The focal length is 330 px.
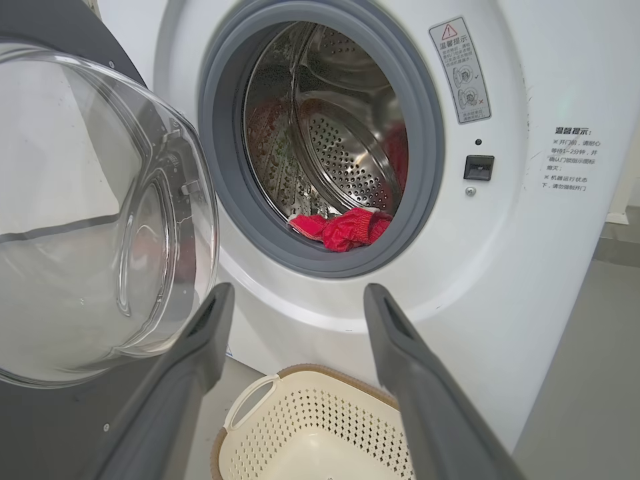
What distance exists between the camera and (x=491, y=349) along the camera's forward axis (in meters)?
0.36

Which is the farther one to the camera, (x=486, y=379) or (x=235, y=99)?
(x=235, y=99)

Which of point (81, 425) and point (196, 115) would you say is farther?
point (196, 115)

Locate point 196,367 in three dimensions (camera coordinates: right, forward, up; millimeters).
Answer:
(-29, 73, -30)

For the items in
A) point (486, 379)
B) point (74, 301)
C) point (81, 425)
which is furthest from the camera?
point (486, 379)

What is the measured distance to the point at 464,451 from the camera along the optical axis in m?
0.06

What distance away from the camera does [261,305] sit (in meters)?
0.55

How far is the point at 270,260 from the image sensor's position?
0.52 meters

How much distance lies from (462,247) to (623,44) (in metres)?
0.19

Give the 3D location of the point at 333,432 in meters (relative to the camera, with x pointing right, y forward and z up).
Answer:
(0.023, 0.558, -0.343)

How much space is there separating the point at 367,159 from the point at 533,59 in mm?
519

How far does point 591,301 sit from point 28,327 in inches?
43.22

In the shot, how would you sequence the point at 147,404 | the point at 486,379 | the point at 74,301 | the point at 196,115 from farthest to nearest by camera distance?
the point at 196,115
the point at 486,379
the point at 74,301
the point at 147,404

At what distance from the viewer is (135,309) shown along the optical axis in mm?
286

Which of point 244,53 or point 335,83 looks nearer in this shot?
point 244,53

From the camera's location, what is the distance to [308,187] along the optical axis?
0.82 m

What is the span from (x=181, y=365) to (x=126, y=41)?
21.20 inches

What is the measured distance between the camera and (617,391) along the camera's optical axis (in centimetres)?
62.0

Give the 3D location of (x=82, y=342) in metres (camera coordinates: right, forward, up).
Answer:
(-0.197, 0.245, -0.084)

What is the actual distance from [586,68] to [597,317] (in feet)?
2.60

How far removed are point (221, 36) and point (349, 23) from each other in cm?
16.8

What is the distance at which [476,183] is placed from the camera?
322 millimetres

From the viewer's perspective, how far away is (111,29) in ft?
1.47
